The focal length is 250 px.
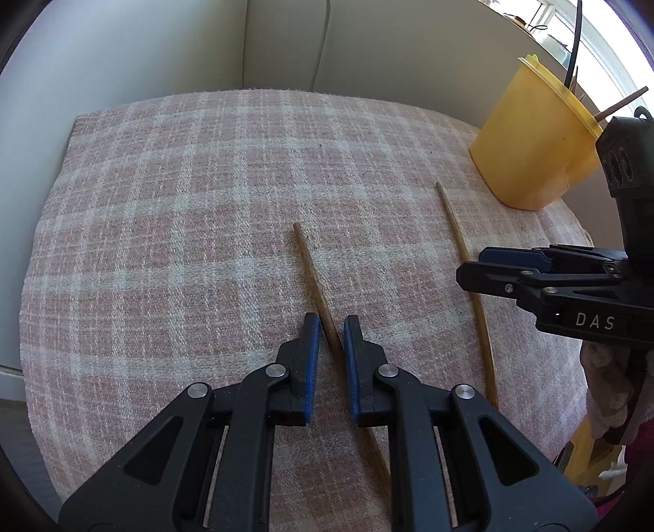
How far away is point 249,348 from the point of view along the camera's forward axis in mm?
112

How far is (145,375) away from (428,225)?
7.75 inches

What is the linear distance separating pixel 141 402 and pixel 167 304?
57 millimetres

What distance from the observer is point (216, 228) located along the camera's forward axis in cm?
13.1

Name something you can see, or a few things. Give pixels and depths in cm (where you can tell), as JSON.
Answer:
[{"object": "yellow cup", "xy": [531, 143]}, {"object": "pink plaid cloth", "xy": [184, 205], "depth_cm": 13.0}, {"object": "darker chopstick", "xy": [311, 270], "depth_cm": 13.2}]

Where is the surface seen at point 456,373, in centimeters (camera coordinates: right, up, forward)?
(7.9, -7.0, 12.8)

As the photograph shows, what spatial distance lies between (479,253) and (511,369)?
0.306 ft

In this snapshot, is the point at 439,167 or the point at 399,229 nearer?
the point at 399,229

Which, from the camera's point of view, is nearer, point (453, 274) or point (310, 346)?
point (310, 346)

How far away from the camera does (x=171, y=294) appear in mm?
111

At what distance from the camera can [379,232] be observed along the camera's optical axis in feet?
0.51

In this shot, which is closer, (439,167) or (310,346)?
(310,346)

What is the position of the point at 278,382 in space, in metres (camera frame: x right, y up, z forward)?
(-0.016, -0.040, 0.072)

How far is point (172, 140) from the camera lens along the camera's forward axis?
14.3 centimetres

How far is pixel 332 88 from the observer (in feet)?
1.29

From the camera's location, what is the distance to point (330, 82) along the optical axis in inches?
15.08

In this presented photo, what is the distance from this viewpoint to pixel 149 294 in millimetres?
107

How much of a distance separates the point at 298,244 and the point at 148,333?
0.10m
